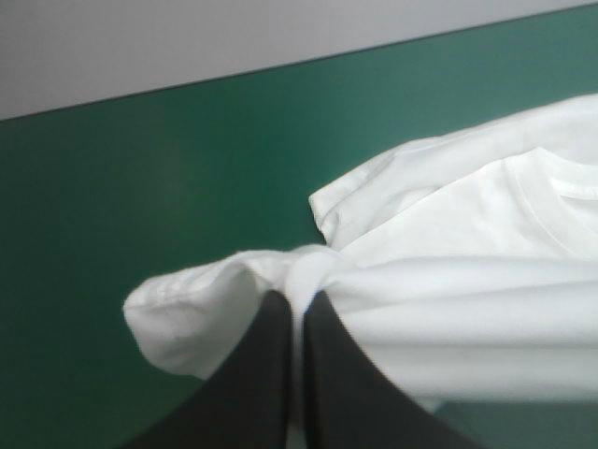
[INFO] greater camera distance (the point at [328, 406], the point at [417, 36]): The point at [417, 36]
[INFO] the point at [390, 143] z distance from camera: 37.5 cm
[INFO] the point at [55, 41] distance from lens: 46.6 cm
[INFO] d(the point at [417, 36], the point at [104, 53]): 30.3 cm
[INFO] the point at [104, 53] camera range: 46.6 cm
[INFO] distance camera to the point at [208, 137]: 40.9 cm
